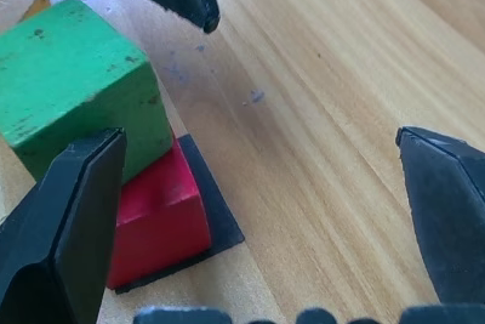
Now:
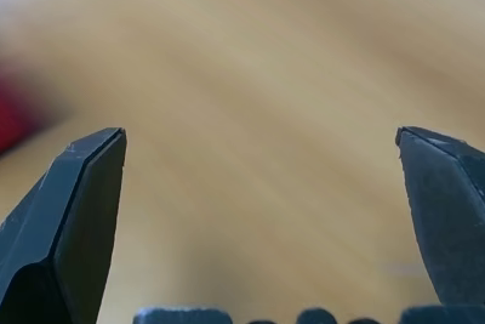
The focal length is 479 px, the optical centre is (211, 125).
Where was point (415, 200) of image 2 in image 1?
on the gripper
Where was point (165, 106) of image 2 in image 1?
[371, 258]
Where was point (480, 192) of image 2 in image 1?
on the gripper
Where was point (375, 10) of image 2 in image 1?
out of view
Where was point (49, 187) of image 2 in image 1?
on the gripper
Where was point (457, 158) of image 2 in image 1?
on the gripper
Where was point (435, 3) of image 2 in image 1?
out of view
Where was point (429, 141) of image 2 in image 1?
on the gripper
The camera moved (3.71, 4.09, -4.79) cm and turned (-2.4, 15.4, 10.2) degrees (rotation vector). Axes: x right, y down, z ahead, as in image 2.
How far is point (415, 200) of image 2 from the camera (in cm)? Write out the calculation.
Match in image 1: it moves with the camera, so can't triangulate
Depth ≈ 11.1 cm
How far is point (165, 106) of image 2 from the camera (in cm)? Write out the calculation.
Match in image 1: (371, 258)
Lens distortion: small
Corrected for the turn = (371, 258) rotated by (2.4, -15.4, -10.2) degrees = (254, 213)
Disparity in y = 213 - 106 = 107 px
Pixels from centre = 213 - 125 = 88 px
Depth = (focal length * move down - pixels from centre * move ahead) / disparity = (479 * 4.09 - 88 * (-4.79)) / 107 = (1959.11 - (-421.52)) / 107 = 2380.63 / 107 = 22.2 cm
